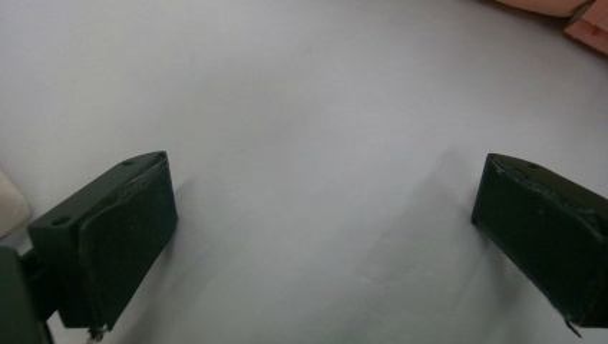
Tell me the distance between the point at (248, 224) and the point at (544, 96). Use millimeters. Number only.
126

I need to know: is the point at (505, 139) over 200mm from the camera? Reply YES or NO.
NO

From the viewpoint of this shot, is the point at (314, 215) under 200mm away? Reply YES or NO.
YES

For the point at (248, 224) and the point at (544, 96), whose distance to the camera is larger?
point at (544, 96)

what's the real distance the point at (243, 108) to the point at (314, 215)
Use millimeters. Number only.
49

